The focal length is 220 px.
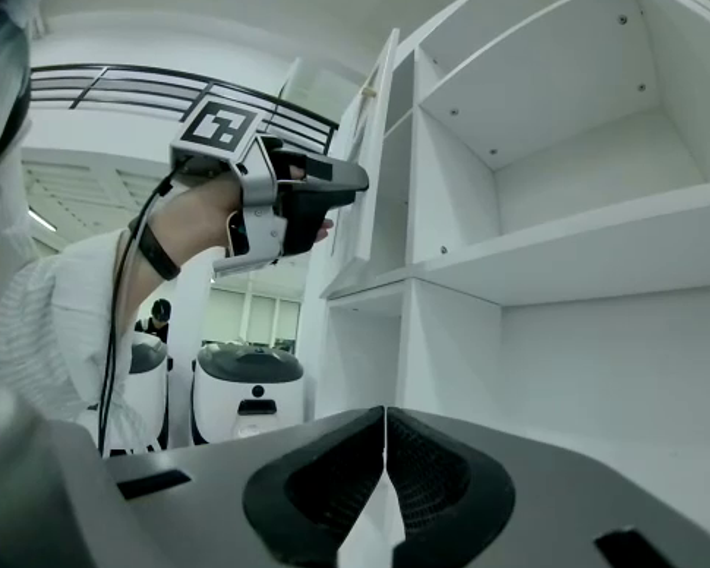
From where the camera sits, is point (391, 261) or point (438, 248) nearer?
point (438, 248)

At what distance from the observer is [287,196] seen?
0.22 metres

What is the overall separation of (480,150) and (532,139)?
10.6 centimetres

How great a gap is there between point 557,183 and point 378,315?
46.8 cm

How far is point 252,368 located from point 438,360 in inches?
34.58

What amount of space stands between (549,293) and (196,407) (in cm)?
125.2

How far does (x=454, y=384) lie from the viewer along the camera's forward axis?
256 millimetres

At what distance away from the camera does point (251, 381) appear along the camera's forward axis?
85.8 centimetres

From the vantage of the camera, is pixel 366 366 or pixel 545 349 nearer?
pixel 545 349

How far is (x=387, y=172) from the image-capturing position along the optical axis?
505 millimetres

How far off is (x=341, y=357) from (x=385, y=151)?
1.511 ft

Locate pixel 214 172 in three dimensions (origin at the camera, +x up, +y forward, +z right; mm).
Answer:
(108, 190, -137)

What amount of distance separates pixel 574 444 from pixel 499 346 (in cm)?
20.2

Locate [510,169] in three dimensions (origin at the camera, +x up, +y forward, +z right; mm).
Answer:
(258, 381, 324)

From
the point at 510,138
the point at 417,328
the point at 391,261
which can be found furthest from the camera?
the point at 391,261

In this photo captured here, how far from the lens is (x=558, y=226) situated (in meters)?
0.12

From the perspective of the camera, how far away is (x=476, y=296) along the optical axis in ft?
0.98

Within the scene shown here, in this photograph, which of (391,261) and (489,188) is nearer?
(489,188)

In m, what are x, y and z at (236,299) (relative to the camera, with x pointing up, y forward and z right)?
(-0.341, 5.239, -2.930)

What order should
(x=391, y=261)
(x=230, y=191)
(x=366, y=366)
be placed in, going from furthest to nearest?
(x=391, y=261), (x=366, y=366), (x=230, y=191)

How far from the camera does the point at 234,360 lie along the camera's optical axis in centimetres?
87.8

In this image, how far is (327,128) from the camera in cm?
241.4

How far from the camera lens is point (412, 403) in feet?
0.73
